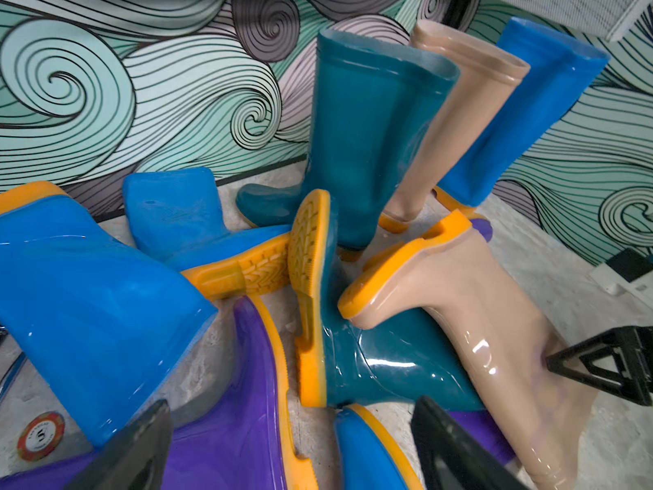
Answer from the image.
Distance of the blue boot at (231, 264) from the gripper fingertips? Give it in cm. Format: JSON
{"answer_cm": 27.4}

